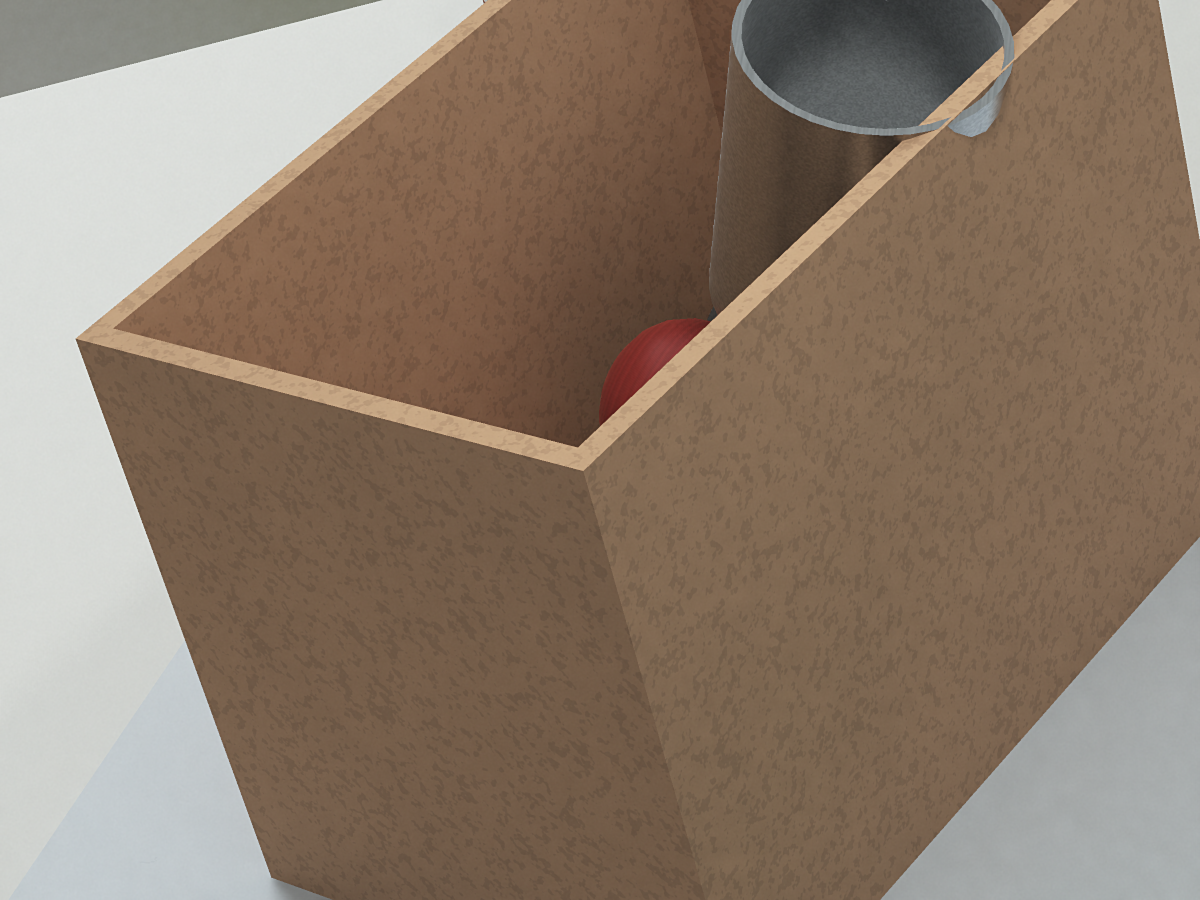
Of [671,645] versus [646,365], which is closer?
[671,645]

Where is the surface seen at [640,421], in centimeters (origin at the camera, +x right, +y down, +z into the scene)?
(1.1, -0.8, 111.8)

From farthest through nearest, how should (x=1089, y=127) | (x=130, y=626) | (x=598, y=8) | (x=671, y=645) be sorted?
(x=130, y=626), (x=598, y=8), (x=1089, y=127), (x=671, y=645)

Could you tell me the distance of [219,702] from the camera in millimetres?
1297

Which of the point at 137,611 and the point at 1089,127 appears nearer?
the point at 1089,127

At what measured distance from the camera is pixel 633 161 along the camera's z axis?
55.36 inches

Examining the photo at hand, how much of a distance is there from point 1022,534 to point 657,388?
20.5cm

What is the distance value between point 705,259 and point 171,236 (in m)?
0.346

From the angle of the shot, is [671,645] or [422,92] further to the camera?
[422,92]

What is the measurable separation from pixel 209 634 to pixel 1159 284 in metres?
0.331

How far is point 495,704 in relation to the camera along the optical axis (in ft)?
3.930

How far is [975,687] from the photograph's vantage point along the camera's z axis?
1.285m

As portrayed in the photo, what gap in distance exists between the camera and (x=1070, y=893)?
1.248m

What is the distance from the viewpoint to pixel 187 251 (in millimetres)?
1250

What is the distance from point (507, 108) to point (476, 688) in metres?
0.237

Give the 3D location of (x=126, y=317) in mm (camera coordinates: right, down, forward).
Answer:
(-144, -40, 1226)

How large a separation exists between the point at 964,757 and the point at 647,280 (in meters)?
0.233

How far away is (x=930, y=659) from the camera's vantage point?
1.260 m

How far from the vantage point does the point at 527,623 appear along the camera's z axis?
45.76 inches

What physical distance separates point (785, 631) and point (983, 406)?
111 millimetres

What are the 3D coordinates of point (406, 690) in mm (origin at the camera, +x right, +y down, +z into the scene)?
(-59, 73, 1224)

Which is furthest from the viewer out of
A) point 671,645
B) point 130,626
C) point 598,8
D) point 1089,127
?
point 130,626

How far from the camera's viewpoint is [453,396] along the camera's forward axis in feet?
4.445
